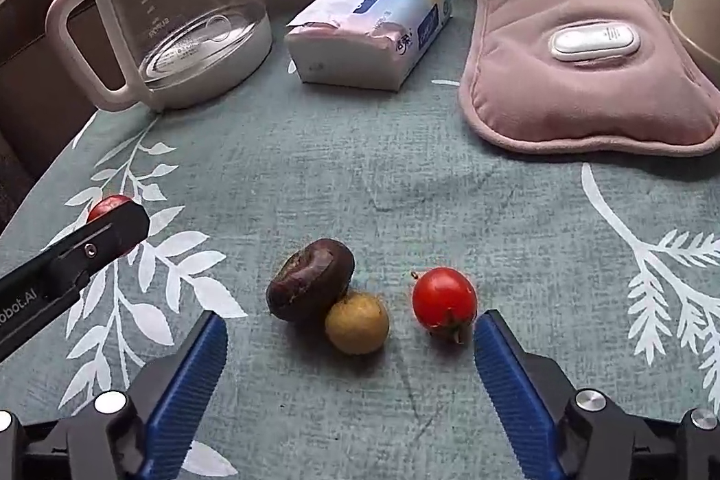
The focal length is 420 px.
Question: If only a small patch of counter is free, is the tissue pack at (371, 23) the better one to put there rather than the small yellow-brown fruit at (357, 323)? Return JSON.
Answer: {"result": "no"}

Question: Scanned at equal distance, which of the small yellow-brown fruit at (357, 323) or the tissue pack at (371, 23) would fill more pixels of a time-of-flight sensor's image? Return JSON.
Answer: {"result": "the tissue pack"}

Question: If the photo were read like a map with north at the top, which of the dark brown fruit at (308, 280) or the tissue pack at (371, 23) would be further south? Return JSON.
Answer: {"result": "the dark brown fruit"}

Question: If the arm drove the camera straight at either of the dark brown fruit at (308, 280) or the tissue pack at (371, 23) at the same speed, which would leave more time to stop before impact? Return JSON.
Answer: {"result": "the tissue pack"}

